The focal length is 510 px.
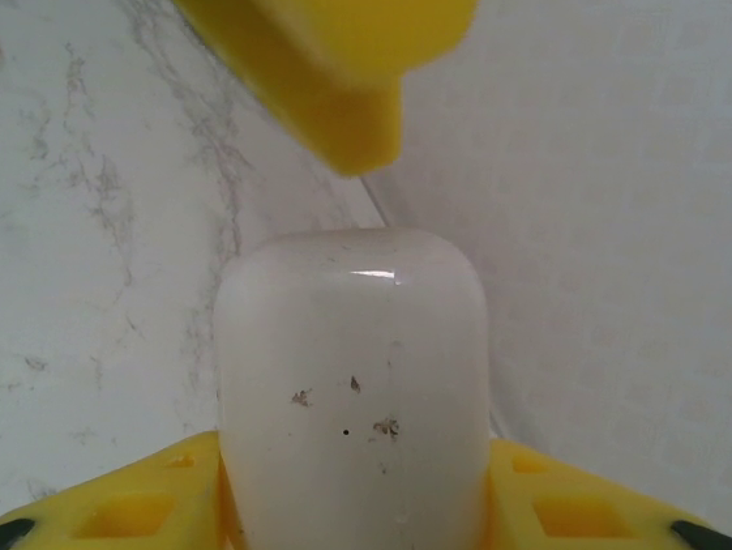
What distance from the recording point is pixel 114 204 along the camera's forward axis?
43.2 centimetres

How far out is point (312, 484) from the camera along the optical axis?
0.075 meters

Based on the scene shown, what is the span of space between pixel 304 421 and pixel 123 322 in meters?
0.359

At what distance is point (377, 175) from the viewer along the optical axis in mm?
718

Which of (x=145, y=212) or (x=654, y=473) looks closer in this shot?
(x=145, y=212)

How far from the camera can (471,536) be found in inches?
2.56

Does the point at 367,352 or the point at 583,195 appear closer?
the point at 367,352

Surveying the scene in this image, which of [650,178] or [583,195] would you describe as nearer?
[650,178]

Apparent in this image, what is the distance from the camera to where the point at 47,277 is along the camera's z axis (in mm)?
366

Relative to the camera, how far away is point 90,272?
1.276ft

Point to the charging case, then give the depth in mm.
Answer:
(351, 396), 74 mm

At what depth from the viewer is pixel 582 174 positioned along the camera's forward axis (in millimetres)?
527

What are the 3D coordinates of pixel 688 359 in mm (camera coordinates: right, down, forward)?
(302, 79, 484)

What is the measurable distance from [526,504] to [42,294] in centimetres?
38.5

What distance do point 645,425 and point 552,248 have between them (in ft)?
0.655

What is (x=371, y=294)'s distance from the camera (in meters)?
0.074

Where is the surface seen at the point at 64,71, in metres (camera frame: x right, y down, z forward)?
(-0.286, -0.193, 0.469)

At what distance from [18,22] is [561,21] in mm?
532
